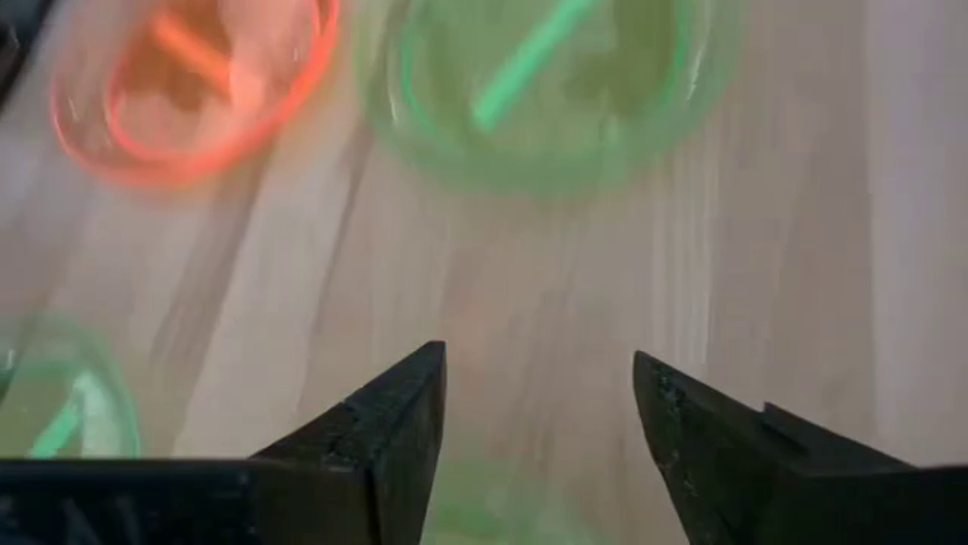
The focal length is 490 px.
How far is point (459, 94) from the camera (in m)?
0.208
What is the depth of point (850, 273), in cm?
15.5
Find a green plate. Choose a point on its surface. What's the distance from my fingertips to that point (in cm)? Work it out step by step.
Where the fingertips would meet: at (533, 359), depth ≈ 10.9 cm
Green plate: at (533, 93), depth ≈ 20.0 cm
Forward = object depth - fingertip depth = 20.0 - 10.9 = 9.1 cm
Right of the fingertips ≈ 0.9 cm
Down from the fingertips ≈ -9.3 cm
Distance = √(forward² + right² + down²) = √(9.1² + 0.9² + (-9.3)²) = 13.0 cm
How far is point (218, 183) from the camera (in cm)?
22.3
